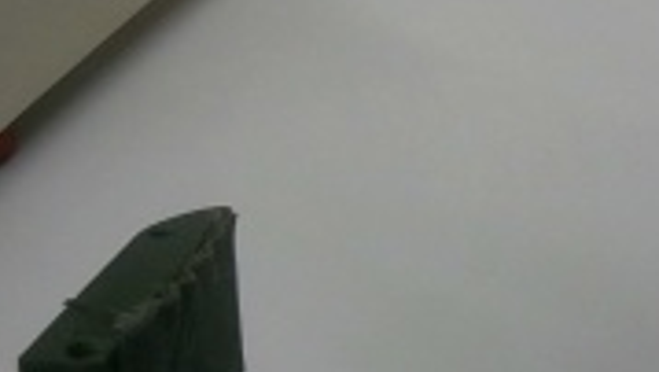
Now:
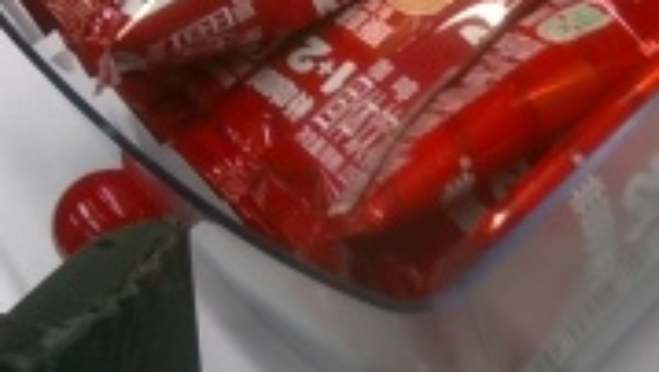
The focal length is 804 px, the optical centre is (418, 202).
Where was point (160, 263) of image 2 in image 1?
on the gripper
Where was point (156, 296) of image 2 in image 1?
on the gripper
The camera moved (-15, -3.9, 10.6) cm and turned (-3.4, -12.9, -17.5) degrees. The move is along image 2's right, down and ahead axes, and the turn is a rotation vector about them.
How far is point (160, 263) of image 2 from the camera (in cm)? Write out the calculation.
Match in image 1: it moves with the camera, so can't triangulate
Depth by eye ~ 8.5 cm
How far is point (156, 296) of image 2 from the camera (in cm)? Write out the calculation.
Match in image 1: it moves with the camera, so can't triangulate
Depth by eye ~ 8.3 cm
